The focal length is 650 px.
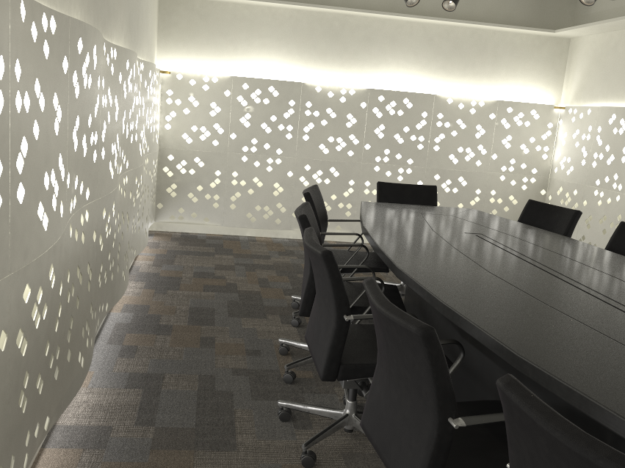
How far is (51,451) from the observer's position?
2.15 metres

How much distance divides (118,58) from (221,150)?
8.46 feet

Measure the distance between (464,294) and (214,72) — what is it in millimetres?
4087

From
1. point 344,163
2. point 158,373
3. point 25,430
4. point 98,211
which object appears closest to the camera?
point 25,430

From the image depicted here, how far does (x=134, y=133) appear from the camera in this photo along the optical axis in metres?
3.78

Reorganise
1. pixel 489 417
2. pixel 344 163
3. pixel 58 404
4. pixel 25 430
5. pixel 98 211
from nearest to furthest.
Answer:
pixel 489 417 < pixel 25 430 < pixel 58 404 < pixel 98 211 < pixel 344 163

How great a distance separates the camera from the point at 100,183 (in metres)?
2.68

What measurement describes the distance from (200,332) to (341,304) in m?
1.46

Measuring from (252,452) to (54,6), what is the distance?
161 centimetres

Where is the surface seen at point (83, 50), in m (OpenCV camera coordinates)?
(-0.75, -0.60, 2.12)

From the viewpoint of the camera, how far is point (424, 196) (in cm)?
441

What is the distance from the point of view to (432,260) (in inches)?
101

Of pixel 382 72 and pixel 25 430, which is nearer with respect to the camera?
pixel 25 430

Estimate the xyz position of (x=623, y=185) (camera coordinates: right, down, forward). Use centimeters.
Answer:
(237, -37, 506)

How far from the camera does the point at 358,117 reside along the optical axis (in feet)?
18.8

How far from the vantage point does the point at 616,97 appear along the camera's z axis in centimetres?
530

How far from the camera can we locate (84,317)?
8.08ft

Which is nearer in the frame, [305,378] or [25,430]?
[25,430]

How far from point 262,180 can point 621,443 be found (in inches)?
171

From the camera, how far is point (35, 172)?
1645mm

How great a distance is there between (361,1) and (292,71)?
2.78 ft

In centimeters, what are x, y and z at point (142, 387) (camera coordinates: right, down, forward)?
(-71, 64, 269)

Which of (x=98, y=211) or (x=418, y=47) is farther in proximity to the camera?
(x=418, y=47)
